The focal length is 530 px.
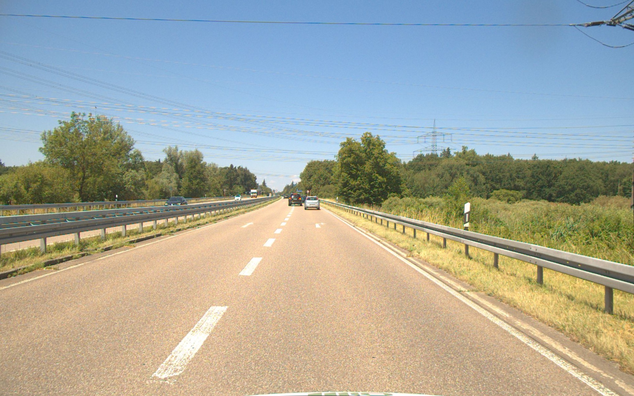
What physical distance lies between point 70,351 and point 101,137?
81382mm

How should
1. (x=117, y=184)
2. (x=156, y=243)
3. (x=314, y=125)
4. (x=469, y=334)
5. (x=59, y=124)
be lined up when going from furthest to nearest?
(x=117, y=184)
(x=59, y=124)
(x=314, y=125)
(x=156, y=243)
(x=469, y=334)

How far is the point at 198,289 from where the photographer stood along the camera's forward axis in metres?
8.70

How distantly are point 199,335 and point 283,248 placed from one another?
951 cm

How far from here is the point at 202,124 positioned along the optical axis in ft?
201

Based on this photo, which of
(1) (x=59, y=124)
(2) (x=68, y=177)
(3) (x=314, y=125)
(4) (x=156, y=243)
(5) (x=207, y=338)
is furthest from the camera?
(1) (x=59, y=124)

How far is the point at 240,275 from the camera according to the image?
10.2 m

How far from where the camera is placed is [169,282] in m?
9.39

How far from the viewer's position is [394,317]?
22.3ft

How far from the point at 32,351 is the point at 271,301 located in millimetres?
3325

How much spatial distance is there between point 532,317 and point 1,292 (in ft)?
25.9

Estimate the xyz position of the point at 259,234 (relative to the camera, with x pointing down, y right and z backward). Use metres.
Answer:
(1.51, -2.54, -21.40)

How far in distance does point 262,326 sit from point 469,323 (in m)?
2.49

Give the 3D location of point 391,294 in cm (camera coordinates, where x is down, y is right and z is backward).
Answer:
(150, 110, -841)

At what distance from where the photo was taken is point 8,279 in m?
9.82

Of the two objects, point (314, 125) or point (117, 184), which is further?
point (117, 184)

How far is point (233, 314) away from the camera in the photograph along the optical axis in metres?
6.94

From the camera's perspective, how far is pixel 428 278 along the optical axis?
1002 centimetres

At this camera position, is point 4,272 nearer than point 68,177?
Yes

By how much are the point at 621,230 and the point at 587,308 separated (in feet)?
59.8

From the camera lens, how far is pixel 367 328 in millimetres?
6210

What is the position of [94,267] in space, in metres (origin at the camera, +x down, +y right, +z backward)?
(1.47, -4.83, -11.33)

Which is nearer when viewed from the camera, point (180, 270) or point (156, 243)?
point (180, 270)
